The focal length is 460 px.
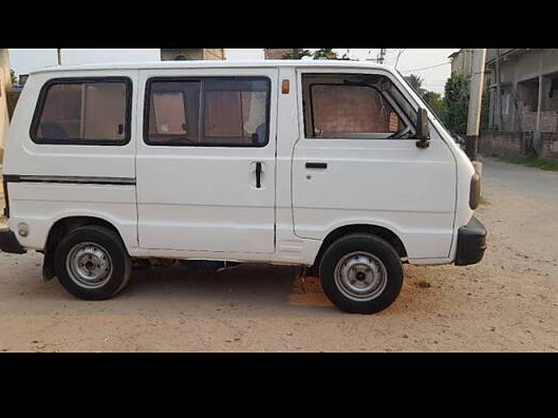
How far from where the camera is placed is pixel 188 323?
4.13 metres

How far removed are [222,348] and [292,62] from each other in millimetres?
2567

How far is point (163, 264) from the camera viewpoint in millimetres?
4882

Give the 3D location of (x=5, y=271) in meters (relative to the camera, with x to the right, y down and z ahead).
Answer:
(-3.31, 0.76, 5.56)

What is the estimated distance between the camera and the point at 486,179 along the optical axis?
14.7 metres

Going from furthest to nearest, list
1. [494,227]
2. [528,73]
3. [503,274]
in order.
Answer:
[528,73] > [494,227] > [503,274]

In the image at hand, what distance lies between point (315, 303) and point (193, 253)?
4.24 feet

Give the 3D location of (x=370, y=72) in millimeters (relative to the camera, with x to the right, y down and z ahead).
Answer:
(824, -1235, 4154)

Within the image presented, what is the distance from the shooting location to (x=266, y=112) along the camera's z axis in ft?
13.7

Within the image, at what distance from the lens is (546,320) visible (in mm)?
4221

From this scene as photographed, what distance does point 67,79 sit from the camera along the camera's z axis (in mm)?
4430

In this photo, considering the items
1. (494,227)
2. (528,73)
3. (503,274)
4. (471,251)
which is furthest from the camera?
(528,73)

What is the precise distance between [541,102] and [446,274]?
21629 mm

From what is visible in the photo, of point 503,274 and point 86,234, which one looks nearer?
point 86,234

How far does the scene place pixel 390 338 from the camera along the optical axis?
3.87 metres

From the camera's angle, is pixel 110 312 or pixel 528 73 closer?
pixel 110 312

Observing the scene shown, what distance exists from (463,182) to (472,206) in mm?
260

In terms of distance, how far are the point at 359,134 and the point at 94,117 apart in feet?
8.45

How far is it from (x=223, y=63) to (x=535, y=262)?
4645 mm

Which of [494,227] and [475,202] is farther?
[494,227]

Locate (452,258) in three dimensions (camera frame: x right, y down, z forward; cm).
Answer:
(155, 44, 415)

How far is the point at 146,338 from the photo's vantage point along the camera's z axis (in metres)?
3.85

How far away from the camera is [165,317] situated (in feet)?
14.0
